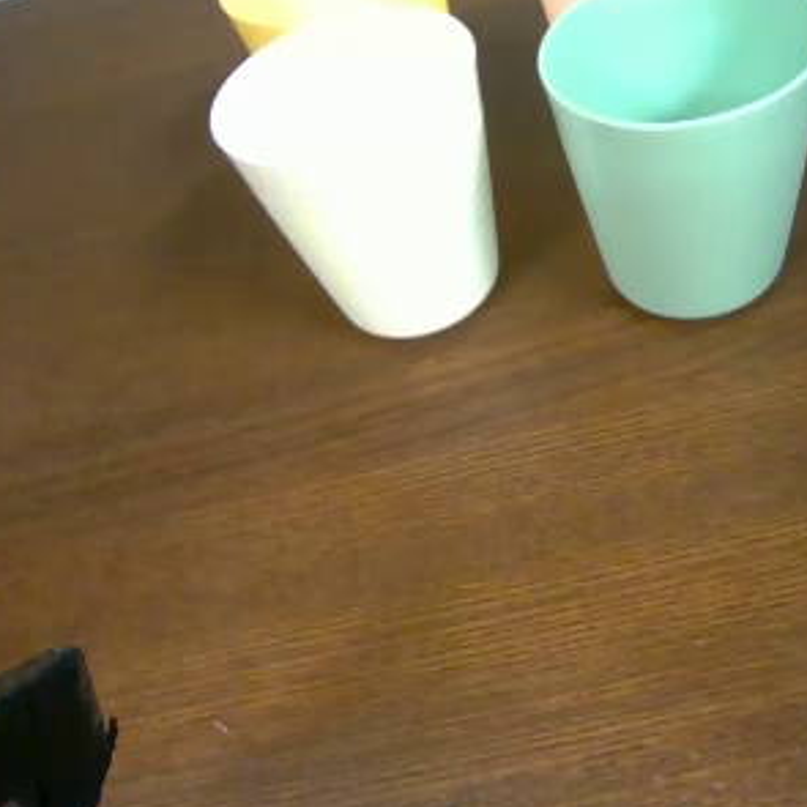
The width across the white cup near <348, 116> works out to 67 mm.
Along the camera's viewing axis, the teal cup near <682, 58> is 272 mm out.
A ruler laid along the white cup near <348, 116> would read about 97 mm.
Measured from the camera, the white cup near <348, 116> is 281 mm away.
